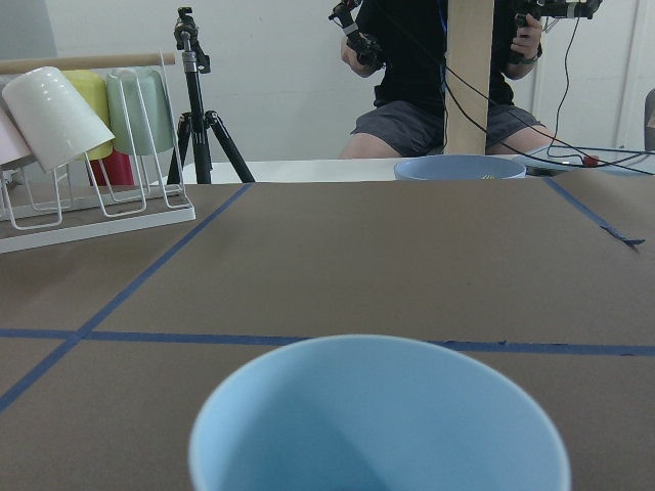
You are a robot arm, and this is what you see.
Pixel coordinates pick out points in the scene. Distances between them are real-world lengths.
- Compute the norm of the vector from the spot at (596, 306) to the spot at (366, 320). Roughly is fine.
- 6 in
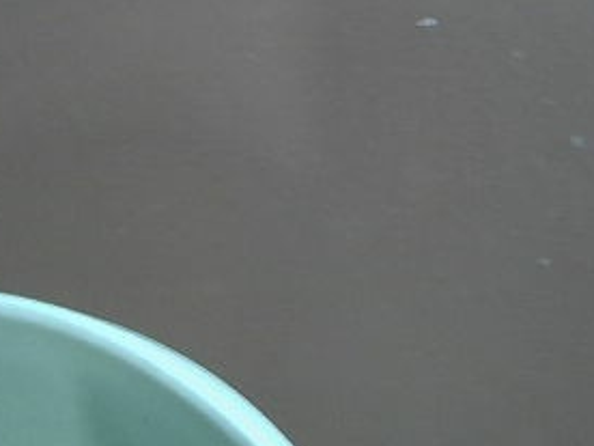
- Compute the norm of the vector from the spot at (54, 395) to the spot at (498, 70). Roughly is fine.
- 5 in
